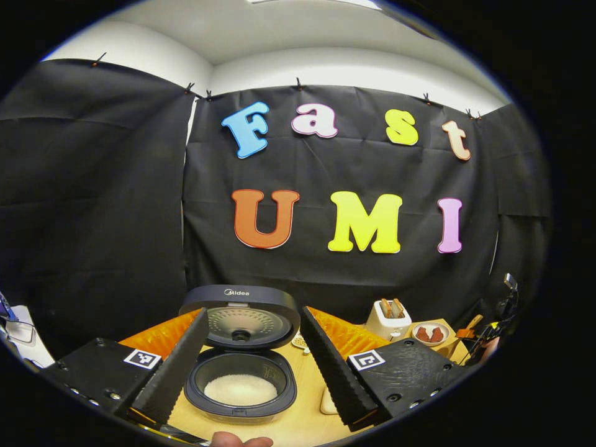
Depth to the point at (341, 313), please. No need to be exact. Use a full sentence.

The point at (341, 313) appears at a camera distance of 81 cm.

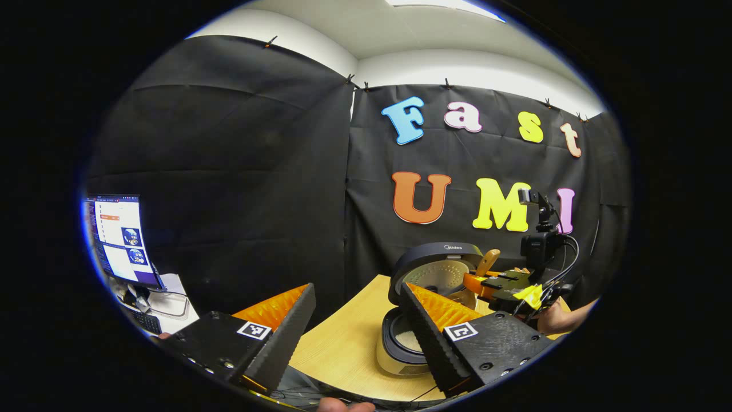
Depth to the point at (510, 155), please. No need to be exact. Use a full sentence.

The point at (510, 155) appears at a camera distance of 70 cm.

